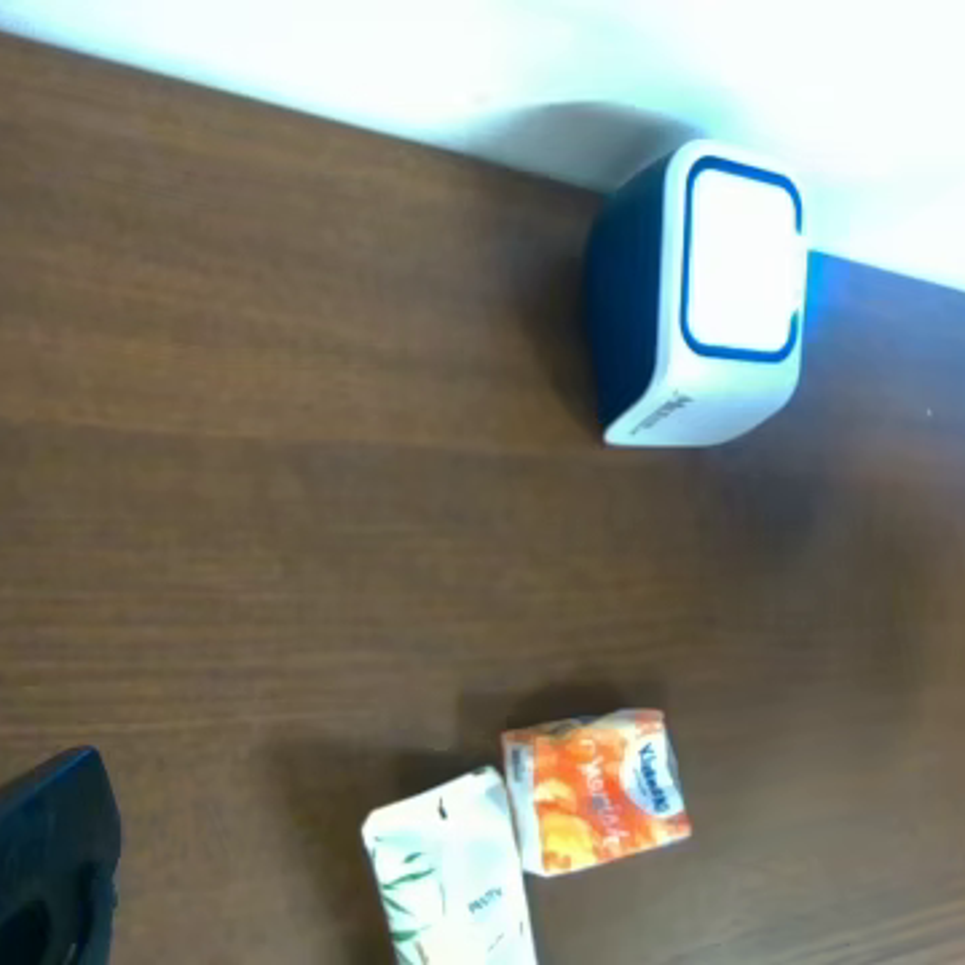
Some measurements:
Would lining up on the packet at pixel 438,840 mean heading right? True or false? false
What's the approach-axis offset to the packet at pixel 438,840 from the fingertips (mm)? 143
In camera terms, does the TCP go up or down to point at the packet at pixel 438,840? down
